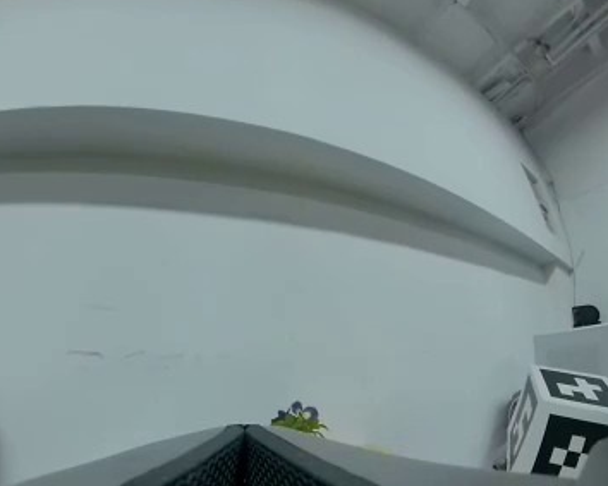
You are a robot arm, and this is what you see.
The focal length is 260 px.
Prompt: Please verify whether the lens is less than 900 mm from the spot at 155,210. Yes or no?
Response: Yes

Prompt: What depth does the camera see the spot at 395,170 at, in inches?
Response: Around 31.6 in

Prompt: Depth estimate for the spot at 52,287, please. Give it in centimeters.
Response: Around 38.3 cm

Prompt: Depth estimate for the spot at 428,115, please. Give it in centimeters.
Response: Around 109.2 cm

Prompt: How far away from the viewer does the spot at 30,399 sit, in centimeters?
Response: Around 27.1 cm

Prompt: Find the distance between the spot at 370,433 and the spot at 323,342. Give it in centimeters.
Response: Around 29.5 cm

